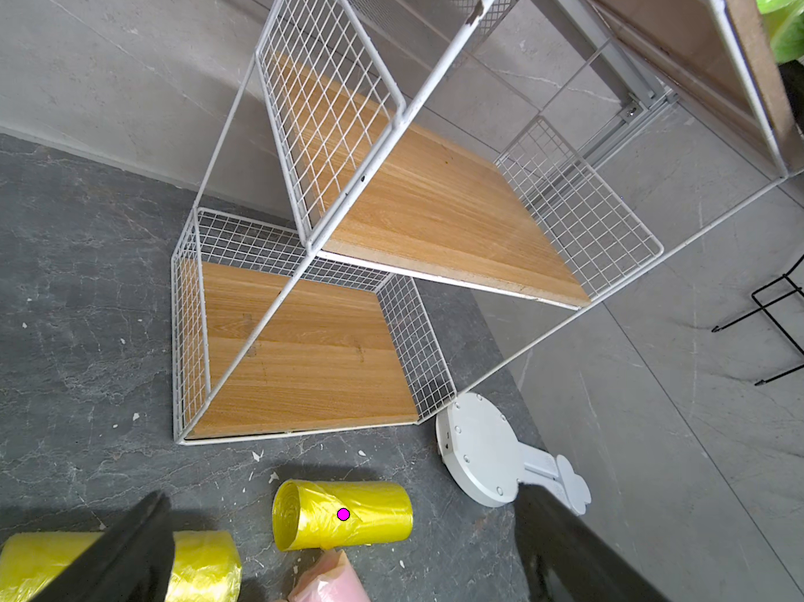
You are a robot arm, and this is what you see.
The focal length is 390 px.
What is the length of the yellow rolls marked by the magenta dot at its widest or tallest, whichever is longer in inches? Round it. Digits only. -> 5
